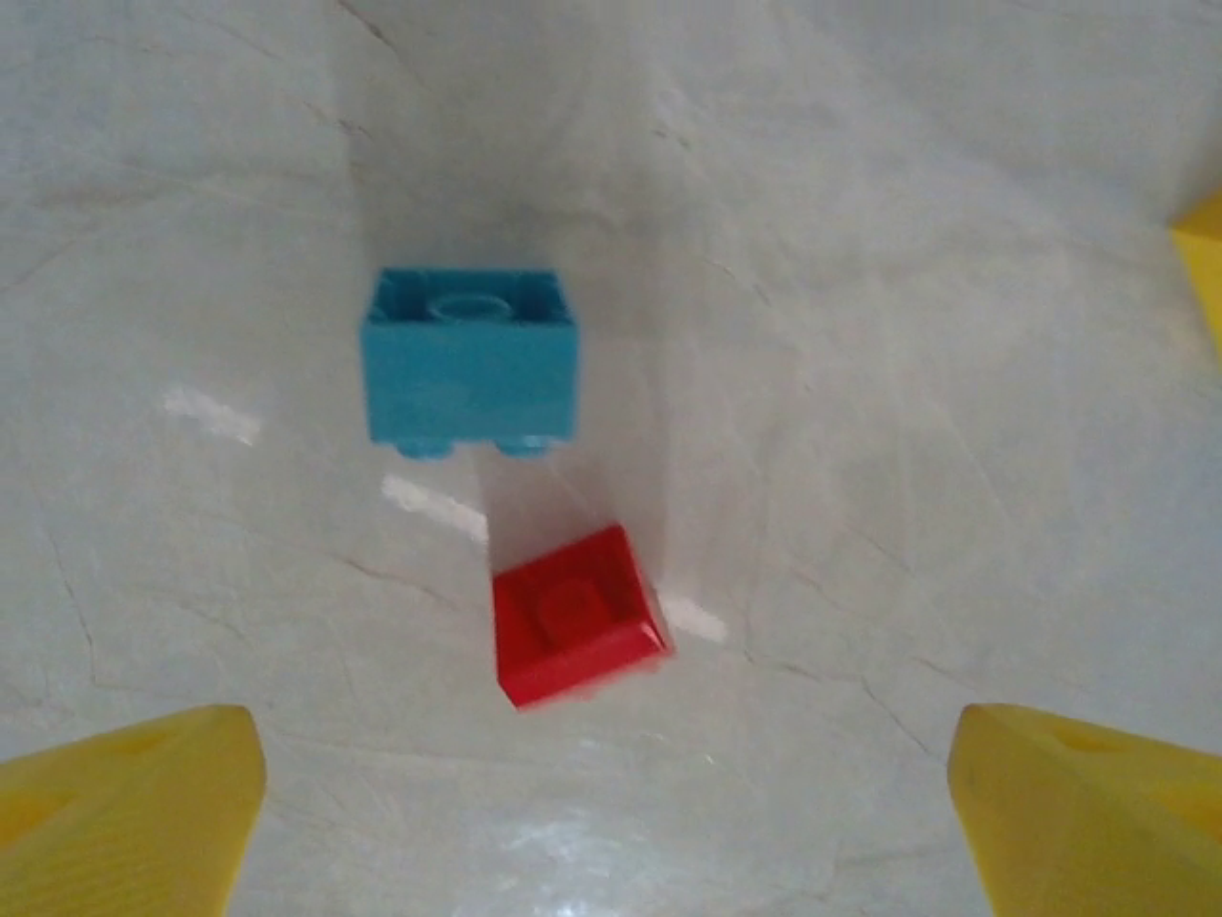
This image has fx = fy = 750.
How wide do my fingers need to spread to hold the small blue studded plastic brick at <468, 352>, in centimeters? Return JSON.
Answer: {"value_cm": 3.1}
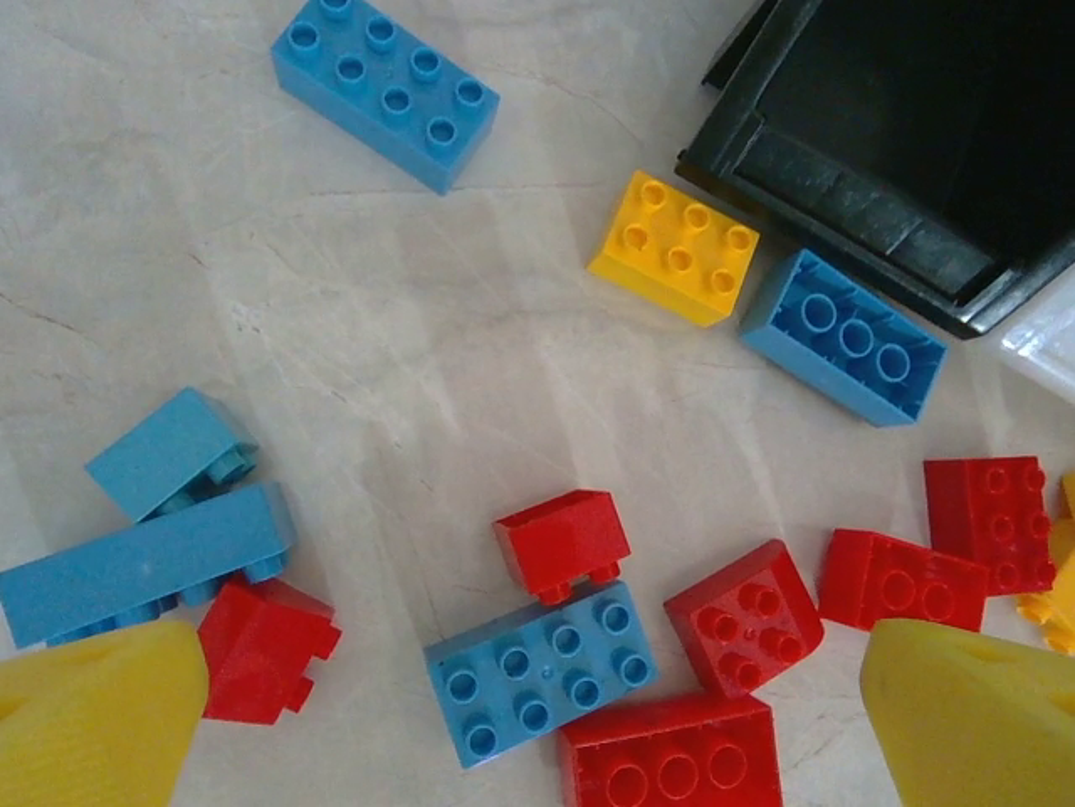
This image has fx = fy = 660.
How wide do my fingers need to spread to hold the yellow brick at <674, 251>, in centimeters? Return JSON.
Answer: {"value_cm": 4.6}
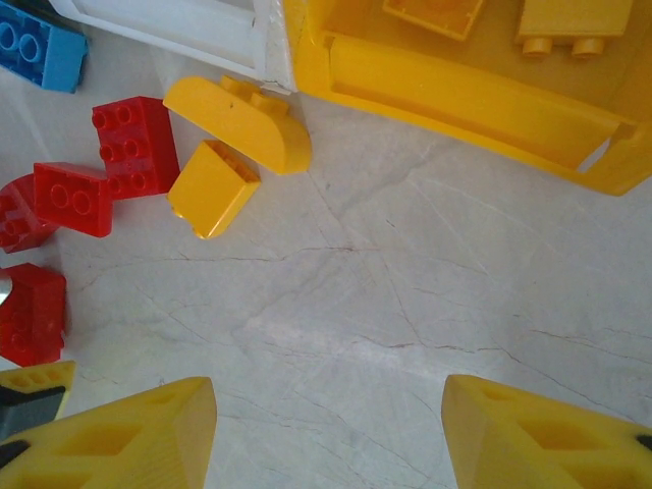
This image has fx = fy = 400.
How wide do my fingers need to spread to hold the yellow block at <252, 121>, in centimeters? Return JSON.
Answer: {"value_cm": 2.5}
